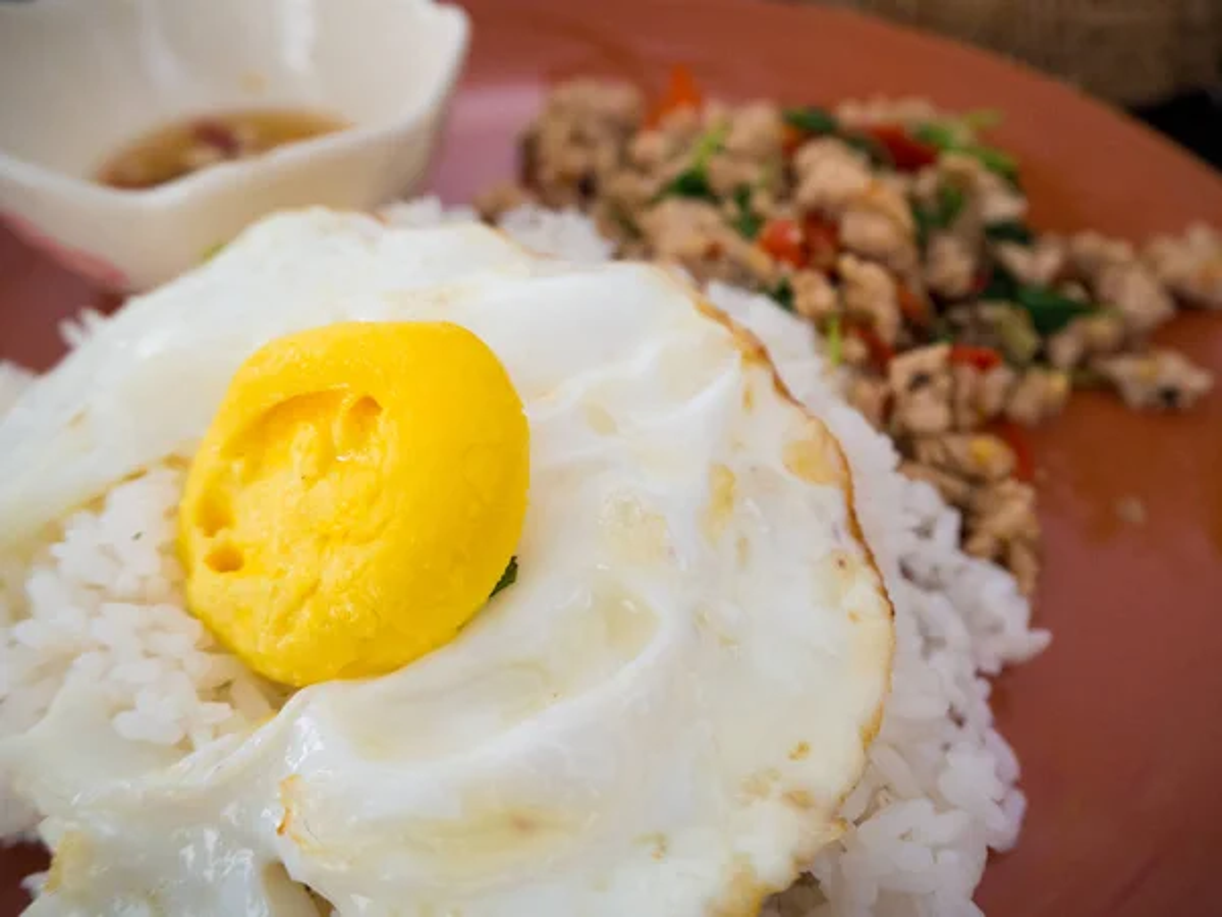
the depth at the stir-fried minced chicken? A rough figure will do.

254 mm

What width must the gripper clear to close on the egg yolk? A rough figure will do.

37 mm

which one is more distant the egg yolk or the chopped green herb at (1049,308)

the chopped green herb

How long is the dipping sauce at its longest point? A rough figure will do.

42 mm

